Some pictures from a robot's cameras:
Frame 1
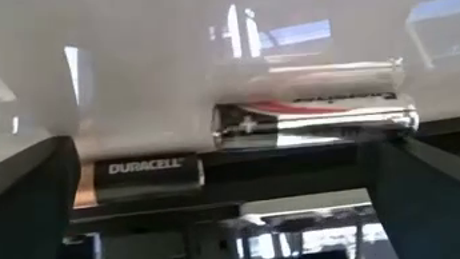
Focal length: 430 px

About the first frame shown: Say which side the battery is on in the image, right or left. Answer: Right.
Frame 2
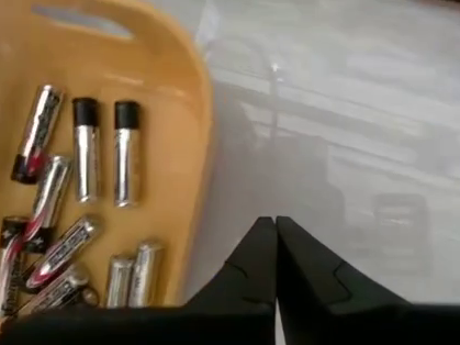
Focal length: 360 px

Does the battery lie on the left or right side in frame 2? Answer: Left.
